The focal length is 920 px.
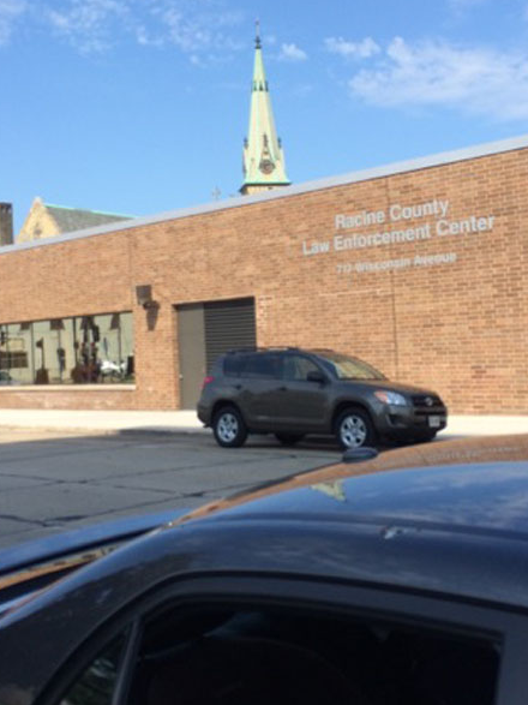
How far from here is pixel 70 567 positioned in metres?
2.80

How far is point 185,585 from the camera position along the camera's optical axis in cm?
164

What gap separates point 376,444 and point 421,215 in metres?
6.59

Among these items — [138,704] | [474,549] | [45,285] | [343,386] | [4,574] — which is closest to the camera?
[474,549]

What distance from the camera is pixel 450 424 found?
16812mm

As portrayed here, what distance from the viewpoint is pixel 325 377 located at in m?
14.6

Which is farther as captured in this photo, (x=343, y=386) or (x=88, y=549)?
(x=343, y=386)

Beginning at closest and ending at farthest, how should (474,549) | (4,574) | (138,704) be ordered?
(474,549), (138,704), (4,574)

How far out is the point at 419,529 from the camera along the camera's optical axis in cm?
153

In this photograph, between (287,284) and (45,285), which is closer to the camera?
(287,284)

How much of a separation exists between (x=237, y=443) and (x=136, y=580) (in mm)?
14160

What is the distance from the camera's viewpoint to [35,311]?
2825 centimetres

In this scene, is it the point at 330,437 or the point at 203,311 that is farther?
the point at 203,311

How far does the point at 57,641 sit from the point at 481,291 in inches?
672

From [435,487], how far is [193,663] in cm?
59

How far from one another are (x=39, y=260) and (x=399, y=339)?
13254 millimetres

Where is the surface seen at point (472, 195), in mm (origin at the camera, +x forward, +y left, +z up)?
(18115, -4112, 3107)

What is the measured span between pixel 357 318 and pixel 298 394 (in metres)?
5.69

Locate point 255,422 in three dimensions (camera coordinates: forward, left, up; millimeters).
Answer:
(15511, 152, -1165)

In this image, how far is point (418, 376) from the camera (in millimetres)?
19233

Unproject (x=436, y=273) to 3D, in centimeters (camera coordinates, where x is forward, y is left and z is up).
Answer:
(1873, -351, 162)

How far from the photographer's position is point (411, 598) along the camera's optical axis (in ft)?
4.52

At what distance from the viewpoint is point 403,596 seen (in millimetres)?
1385
